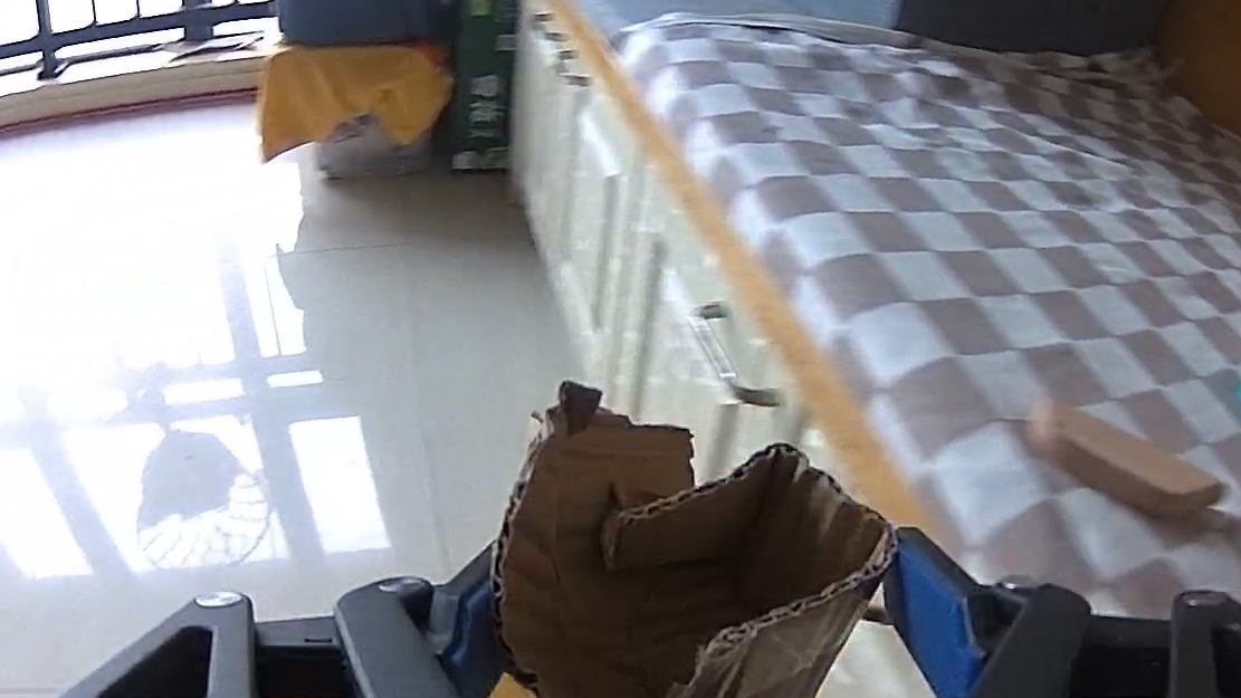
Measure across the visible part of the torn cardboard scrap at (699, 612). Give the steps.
Physical size ~ 5.6 cm
Edges: (495, 552), (836, 653)
Size in pixels = sqrt((836 - 495)**2 + (653 - 552)**2) = 356 px
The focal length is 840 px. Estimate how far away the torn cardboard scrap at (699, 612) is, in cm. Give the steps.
Distance = focal length * physical size / size in pixels = 840 * 5.6 / 356 = 13.2 cm
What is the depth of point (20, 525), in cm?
74.8
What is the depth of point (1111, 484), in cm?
29.5
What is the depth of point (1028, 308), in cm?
40.0
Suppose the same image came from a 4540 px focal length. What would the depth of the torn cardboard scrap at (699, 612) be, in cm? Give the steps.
Distance = focal length * physical size / size in pixels = 4540 * 5.6 / 356 = 71.4 cm
